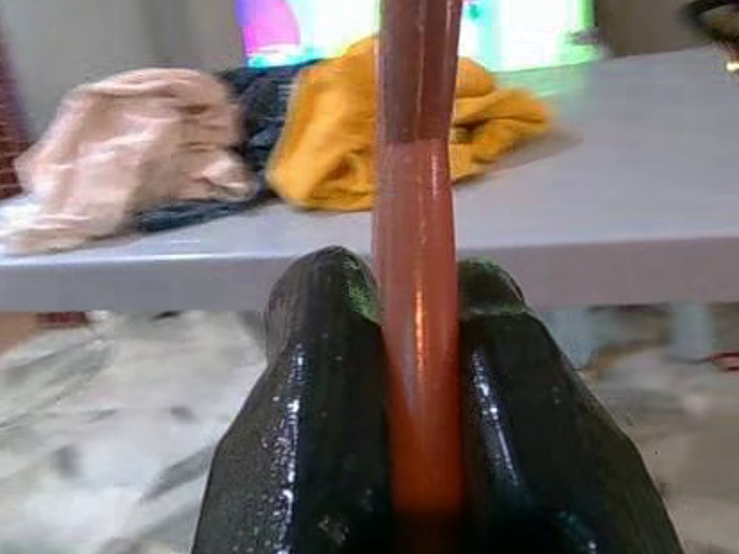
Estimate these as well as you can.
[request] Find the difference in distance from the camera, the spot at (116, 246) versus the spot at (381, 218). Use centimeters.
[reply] Roughly 47.8 cm
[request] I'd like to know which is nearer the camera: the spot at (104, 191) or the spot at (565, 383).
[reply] The spot at (565, 383)
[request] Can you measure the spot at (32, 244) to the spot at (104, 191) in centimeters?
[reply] Roughly 7.2 cm
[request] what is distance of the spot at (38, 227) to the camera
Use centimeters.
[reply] Roughly 57.3 cm
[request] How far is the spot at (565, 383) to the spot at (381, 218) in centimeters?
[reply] Roughly 2.6 cm
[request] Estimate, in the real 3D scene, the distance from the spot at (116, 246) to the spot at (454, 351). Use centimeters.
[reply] Roughly 52.8 cm
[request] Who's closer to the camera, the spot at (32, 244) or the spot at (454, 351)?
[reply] The spot at (454, 351)
